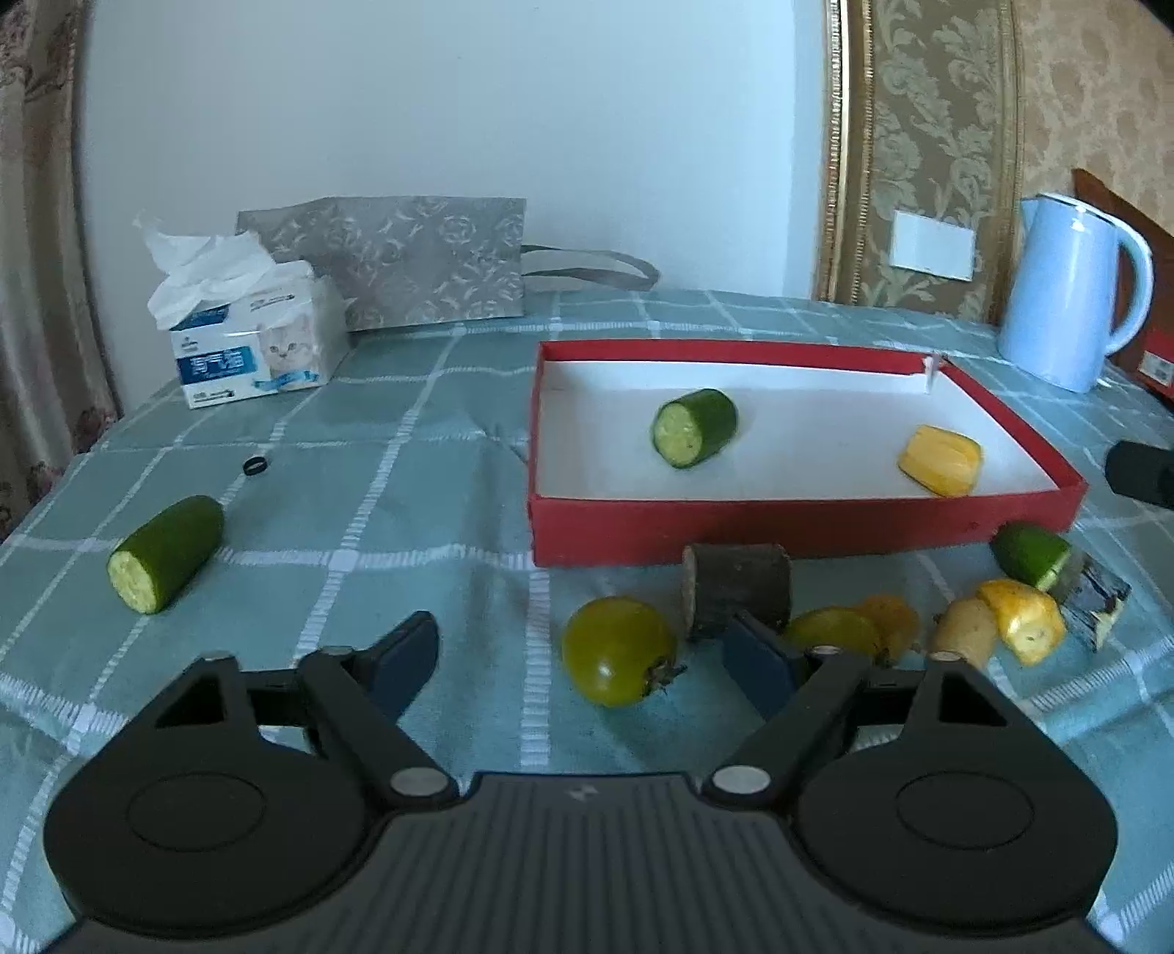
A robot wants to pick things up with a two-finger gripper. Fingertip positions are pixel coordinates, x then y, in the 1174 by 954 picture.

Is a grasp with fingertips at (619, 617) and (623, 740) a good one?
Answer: Yes

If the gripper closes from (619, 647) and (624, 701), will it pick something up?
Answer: No

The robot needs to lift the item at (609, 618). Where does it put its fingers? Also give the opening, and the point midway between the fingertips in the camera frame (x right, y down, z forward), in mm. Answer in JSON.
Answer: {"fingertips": [[547, 621], [710, 729]], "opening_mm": 68, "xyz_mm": [13, 59, 168]}

